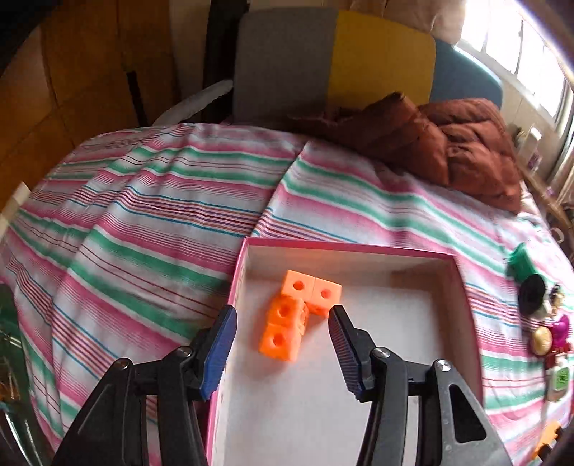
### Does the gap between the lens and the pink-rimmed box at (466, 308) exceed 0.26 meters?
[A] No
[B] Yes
A

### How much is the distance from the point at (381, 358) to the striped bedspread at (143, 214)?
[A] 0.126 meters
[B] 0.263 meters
B

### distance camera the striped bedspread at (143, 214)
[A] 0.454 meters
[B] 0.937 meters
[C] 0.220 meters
C

